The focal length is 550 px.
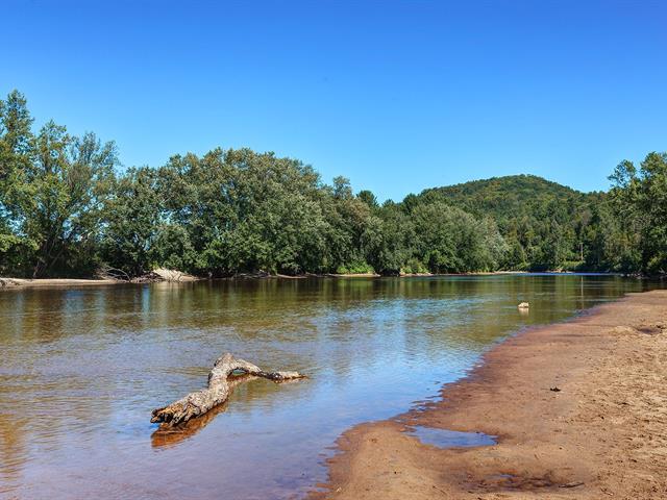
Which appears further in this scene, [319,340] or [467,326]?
[467,326]

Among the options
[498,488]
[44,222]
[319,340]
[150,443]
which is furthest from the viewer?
[44,222]

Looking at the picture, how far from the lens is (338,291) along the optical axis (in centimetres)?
5366

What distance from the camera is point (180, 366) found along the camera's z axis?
15914mm

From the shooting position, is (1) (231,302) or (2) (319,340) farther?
(1) (231,302)

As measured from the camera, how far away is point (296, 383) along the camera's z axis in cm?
1371

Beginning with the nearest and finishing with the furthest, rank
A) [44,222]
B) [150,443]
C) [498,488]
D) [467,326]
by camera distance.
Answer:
[498,488], [150,443], [467,326], [44,222]

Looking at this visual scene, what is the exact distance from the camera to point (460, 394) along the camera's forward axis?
41.1ft

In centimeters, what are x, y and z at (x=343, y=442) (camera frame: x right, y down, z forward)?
(17, 322, 915)

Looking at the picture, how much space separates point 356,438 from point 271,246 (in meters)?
70.1

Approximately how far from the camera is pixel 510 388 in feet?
42.5

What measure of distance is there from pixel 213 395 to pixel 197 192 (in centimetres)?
6690

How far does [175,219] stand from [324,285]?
27.0 meters

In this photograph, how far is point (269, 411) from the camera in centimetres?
1127

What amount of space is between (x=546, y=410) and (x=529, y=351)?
24.9 ft

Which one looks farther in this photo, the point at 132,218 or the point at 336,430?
the point at 132,218

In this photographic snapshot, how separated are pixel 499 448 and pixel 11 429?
8480 millimetres

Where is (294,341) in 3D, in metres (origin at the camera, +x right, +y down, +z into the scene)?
(-1.49, 3.49, 20.86)

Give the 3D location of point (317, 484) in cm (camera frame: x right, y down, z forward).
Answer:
(-22, 318, 738)

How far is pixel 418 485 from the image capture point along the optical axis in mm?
7051

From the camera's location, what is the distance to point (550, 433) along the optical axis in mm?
9172

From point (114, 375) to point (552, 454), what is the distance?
1131cm

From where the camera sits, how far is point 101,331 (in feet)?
76.3
